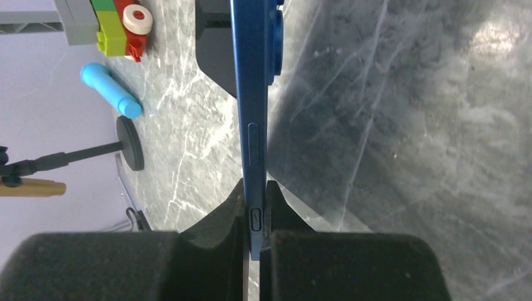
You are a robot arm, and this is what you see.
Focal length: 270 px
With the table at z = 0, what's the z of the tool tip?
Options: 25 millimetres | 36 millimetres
25 millimetres
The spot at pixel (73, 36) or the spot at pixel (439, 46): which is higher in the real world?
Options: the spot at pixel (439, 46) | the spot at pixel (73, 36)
the spot at pixel (73, 36)
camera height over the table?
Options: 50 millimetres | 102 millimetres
102 millimetres
